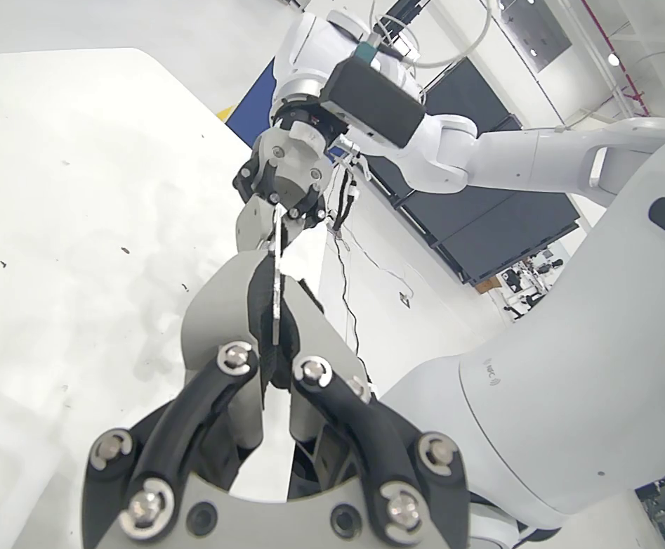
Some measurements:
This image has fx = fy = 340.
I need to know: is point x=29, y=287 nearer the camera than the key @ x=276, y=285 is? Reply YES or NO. NO
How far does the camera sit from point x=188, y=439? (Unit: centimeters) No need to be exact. 6
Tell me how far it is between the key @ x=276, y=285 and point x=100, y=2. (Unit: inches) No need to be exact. 114
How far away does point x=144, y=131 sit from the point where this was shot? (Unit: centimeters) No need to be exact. 51
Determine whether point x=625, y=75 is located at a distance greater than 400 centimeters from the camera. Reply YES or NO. YES
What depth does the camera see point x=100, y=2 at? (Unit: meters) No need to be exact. 1.89
